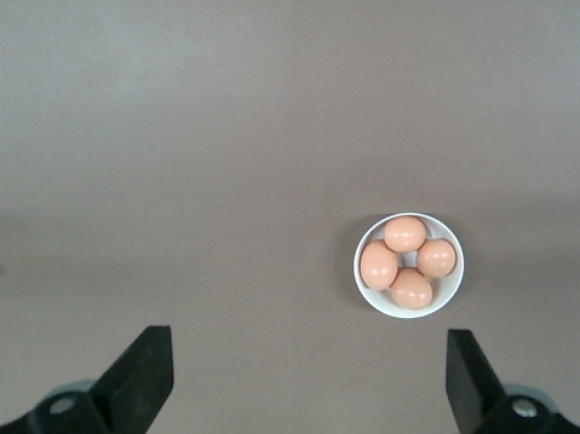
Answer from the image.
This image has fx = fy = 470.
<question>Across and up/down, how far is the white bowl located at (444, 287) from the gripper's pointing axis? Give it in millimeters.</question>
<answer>The gripper should go 126 millimeters right and 112 millimeters down.</answer>
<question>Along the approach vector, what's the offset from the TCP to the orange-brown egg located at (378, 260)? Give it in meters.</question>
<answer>0.333 meters or so.</answer>
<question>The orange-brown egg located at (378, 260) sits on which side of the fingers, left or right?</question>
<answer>Right, judging by the image.</answer>
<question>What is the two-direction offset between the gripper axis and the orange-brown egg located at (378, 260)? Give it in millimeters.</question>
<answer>Go 50 millimeters right and 78 millimeters down.</answer>
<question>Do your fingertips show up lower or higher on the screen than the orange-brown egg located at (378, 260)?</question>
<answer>The fingertips are lower in the frame.</answer>
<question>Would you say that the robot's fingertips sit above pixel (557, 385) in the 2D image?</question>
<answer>Yes.</answer>
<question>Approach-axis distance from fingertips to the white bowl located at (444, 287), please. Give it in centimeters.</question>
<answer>Around 34.4 centimeters to go.</answer>
